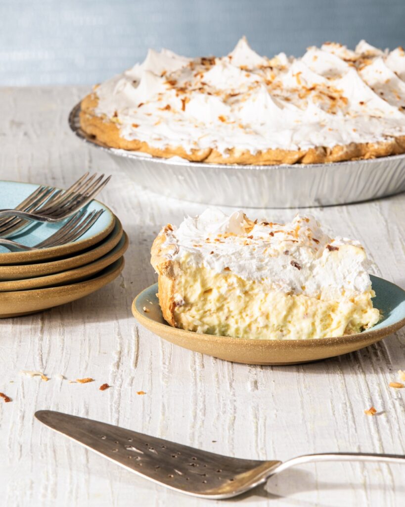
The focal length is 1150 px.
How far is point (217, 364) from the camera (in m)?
0.598
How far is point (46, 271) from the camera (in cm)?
62.9
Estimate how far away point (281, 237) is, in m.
0.598
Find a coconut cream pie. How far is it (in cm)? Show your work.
Position in the image: (262, 278)
Edges: (151, 262), (374, 294)
Size in pixels = sqrt((374 - 151)**2 + (294 - 262)**2) = 225 px
Physical size ~ 11.5 cm
Depth = focal length * physical size / size in pixels = 1150 * 11.5 / 225 = 58.8 cm
